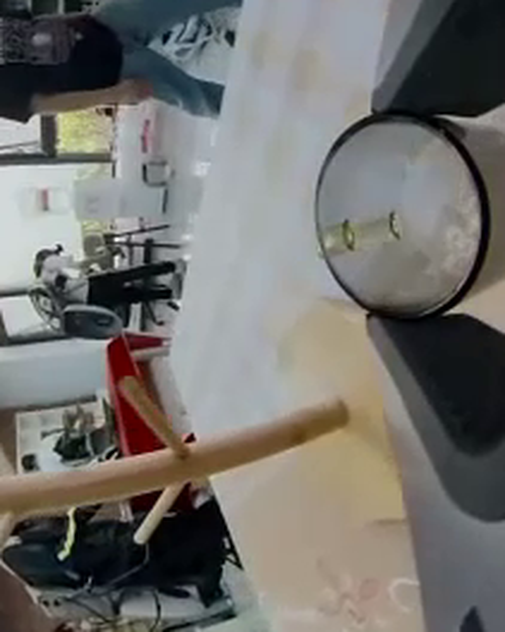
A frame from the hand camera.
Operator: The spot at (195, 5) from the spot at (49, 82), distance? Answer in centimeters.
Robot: 58.6 cm
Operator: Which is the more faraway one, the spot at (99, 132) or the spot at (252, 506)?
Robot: The spot at (99, 132)
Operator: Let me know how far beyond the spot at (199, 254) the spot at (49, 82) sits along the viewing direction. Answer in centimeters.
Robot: 40.3 cm
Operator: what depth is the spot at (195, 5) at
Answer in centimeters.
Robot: 93.5 cm
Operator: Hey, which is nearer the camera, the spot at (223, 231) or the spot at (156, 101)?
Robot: The spot at (223, 231)
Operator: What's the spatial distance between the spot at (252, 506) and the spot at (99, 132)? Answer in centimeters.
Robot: 349.5 cm
